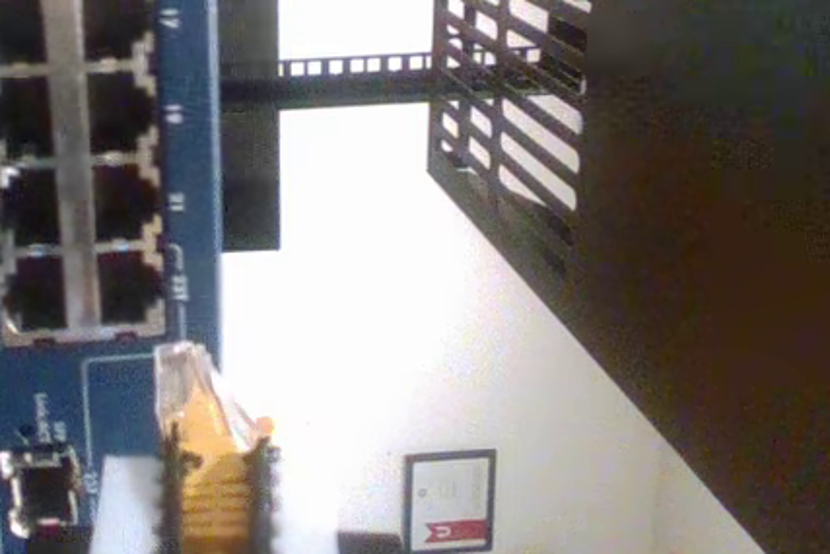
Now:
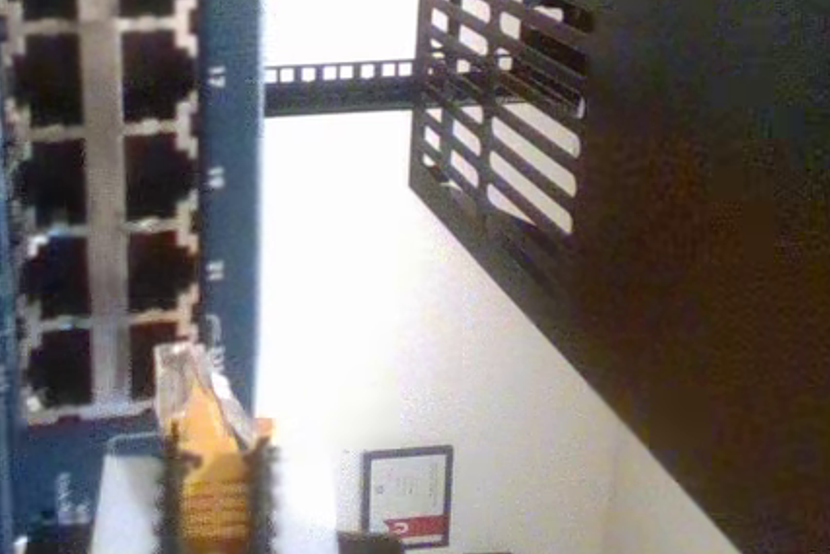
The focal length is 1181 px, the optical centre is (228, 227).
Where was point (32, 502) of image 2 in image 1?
[11, 418]
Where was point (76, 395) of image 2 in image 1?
[51, 319]
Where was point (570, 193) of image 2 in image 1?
[574, 170]
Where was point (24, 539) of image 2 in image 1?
[4, 455]
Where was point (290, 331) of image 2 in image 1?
[330, 333]
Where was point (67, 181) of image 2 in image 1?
[34, 116]
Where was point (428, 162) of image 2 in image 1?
[446, 148]
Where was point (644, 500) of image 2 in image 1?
[691, 505]
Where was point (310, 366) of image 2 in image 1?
[350, 368]
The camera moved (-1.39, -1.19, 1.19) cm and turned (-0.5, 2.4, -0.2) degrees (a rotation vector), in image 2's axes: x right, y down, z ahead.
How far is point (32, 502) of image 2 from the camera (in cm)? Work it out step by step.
In image 1: (11, 418)
Lens distortion: small
With the camera's turn undone = (11, 418) rotated by (0.5, -2.4, 0.2) degrees = (-41, 408)
Disparity in y = 408 - 502 = -94 px
Pixels from centre = 408 - 227 = 181 px
Depth = (focal length × move down - pixels from centre × move ahead) / disparity = (1181 × (-1.19) - 181 × 1.19) / (-94) = (-1405.39 - 215.39) / (-94) = -1620.78 / (-94) = 17.2 cm
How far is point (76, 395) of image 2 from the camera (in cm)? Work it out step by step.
In image 1: (51, 319)
Lens distortion: small
With the camera's turn undone = (51, 319) rotated by (0.5, -2.4, 0.2) degrees = (0, 309)
Disparity in y = 309 - 395 = -86 px
Pixels from centre = 309 - 227 = 82 px
Depth = (focal length × move down - pixels from centre × move ahead) / disparity = (1181 × (-1.19) - 82 × 1.19) / (-86) = (-1405.39 - 97.58) / (-86) = -1502.97 / (-86) = 17.5 cm
